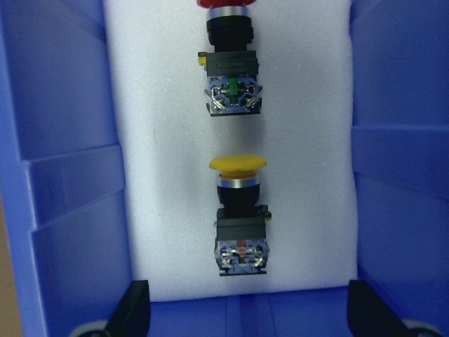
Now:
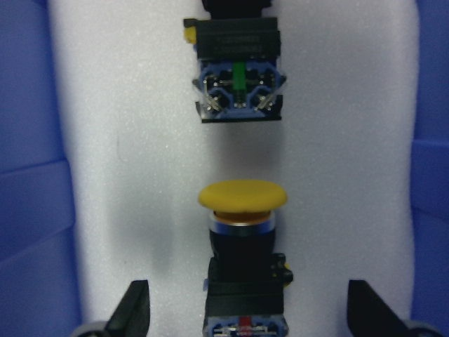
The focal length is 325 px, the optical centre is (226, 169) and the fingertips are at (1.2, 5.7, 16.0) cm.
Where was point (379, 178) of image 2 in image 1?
[330, 152]
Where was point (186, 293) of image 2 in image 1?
[202, 235]
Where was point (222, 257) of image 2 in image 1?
[225, 202]
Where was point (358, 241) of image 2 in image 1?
[317, 196]
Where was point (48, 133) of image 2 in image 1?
[108, 126]
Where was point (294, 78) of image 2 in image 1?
[270, 86]
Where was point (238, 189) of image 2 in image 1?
[235, 160]
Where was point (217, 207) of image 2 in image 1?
[220, 168]
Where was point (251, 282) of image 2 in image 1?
[244, 218]
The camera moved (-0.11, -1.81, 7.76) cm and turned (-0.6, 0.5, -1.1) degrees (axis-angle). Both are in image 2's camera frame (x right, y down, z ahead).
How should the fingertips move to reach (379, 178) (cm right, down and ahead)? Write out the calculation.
Same point in image 1: (330, 152)
Lens distortion: small
Without the rotation = (330, 152) rotated by (0.6, -0.5, 1.1) degrees = (327, 151)
Disparity in x = 327 - 379 = -52 px
Pixels from centre = 327 - 226 = 101 px
Depth = (focal length × move right - pixels from centre × move ahead) / disparity = (325 × (-0.11) - 101 × 7.76) / (-52) = (-35.75 - 783.76) / (-52) = -819.51 / (-52) = 15.8 cm
Right of the camera = (x - centre x) × depth / focal length = (379 - 226) × 15.8 / 325 = 7.4 cm
Down from the camera = (y - centre y) × depth / focal length = (178 - 169) × 15.8 / 325 = 0.4 cm
From the fingertips = (right, down, depth) - fingertips = (7.4, 0.4, 15.8) - (1.2, 5.7, 16.0) = (6.2, -5.3, -0.2) cm
If I closed now, would that point be between the fingertips? no
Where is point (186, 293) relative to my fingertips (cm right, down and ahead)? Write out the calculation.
Same point in image 1: (202, 235)
Lens distortion: small
Without the rotation = (202, 235) rotated by (0.6, -0.5, 1.1) degrees = (198, 231)
Disparity in y = 231 - 293 = -62 px
Pixels from centre = 231 - 169 = 62 px
Depth = (focal length × move down - pixels from centre × move ahead) / disparity = (325 × (-1.81) - 62 × 7.76) / (-62) = (-588.25 - 481.12) / (-62) = -1069.37 / (-62) = 17.2 cm
Right of the camera = (x - centre x) × depth / focal length = (186 - 226) × 17.2 / 325 = -2.1 cm
Down from the camera = (y - centre y) × depth / focal length = (293 - 169) × 17.2 / 325 = 6.6 cm
From the fingertips = (right, down, depth) - fingertips = (-2.1, 6.6, 17.2) - (1.2, 5.7, 16.0) = (-3.3, 0.9, 1.2) cm
If I closed now, would that point be between the fingertips? maybe
